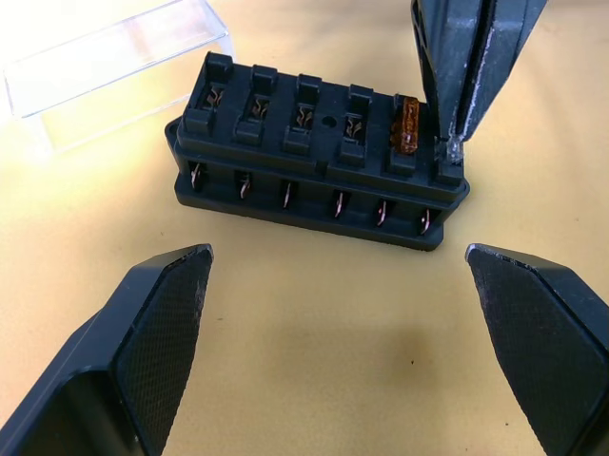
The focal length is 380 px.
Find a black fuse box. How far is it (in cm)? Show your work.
Pixel: (303, 151)
Edges: (197, 80), (471, 132)
Size in the image = √((471 − 197)² + (132 − 80)²) = 279 px
Real size ≈ 8.4 cm
Depth = focal length × real size ÷ size in the image = 380 × 8.4 ÷ 279 = 11.4 cm
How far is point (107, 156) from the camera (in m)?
0.139
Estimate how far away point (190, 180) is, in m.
0.125
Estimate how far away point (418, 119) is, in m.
0.119
